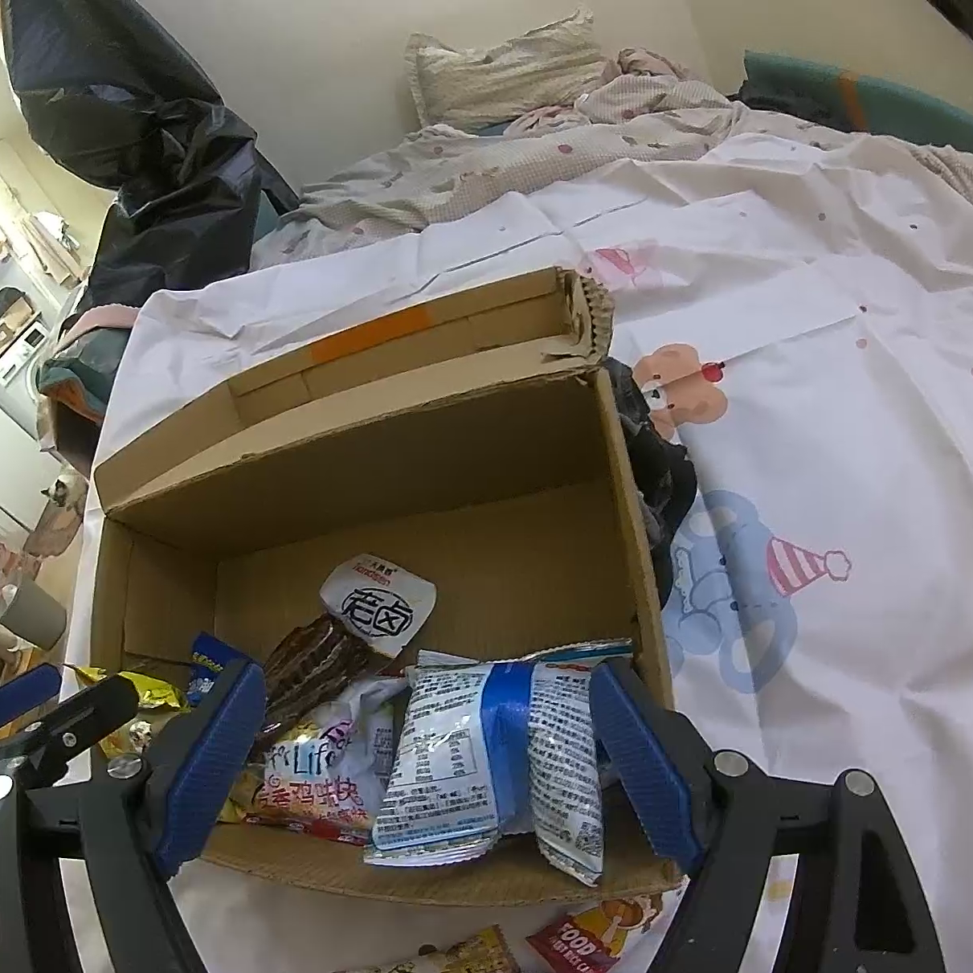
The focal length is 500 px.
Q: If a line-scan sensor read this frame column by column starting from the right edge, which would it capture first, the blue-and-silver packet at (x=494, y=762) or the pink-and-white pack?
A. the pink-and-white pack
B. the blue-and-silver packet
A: B
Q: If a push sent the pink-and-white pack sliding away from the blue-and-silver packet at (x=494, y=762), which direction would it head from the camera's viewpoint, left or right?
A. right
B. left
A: B
